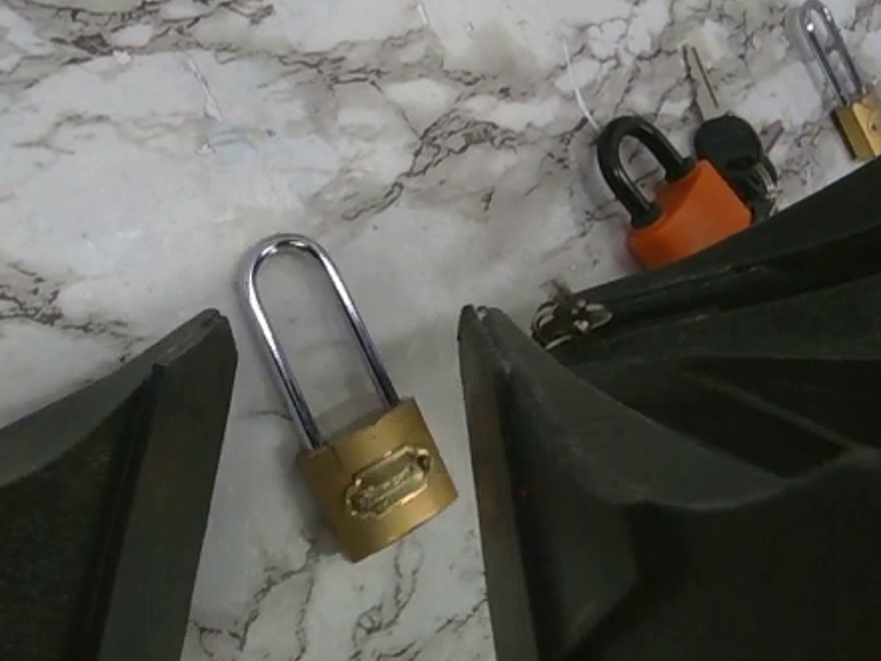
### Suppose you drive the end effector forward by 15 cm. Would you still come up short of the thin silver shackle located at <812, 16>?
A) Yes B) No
A

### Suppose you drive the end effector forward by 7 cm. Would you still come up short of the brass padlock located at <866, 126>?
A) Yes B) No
A

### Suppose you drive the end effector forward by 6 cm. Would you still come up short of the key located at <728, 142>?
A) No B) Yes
B

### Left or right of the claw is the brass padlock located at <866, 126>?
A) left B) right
B

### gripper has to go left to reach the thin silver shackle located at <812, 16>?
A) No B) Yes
A

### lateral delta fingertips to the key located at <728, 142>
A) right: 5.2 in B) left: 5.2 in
A

